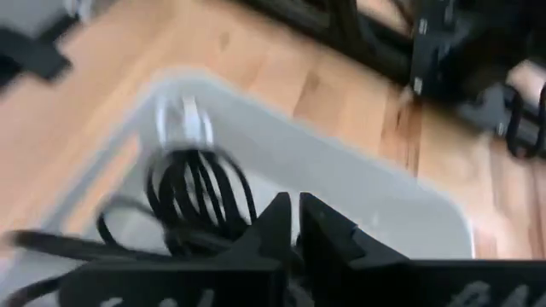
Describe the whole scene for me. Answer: A pale grey plastic bin with a coiled black cable in it sits on a light wooden surface. Black gripper fingers reach in from the bottom of the view, and some dark equipment is blurred in the background.
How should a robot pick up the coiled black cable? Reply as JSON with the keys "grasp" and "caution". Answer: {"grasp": "Close gently around several loops of the bundle at once", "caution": "Lift slowly so the loops don't snag or come undone, and avoid pulling on a single strand"}
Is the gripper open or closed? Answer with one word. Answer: Closed
What's the z-distance of the tray at (358, 184) from the camera (inches)? Answer: 9.3 inches
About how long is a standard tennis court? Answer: A standard tennis court is about 23.8 metres (78 feet) long.
Could you figure out which of pixel (93, 43) and pixel (357, 248) is farther away? Answer: pixel (93, 43)
Do you think pixel (441, 233) or pixel (488, 194) is closer to the camera? Answer: pixel (441, 233)
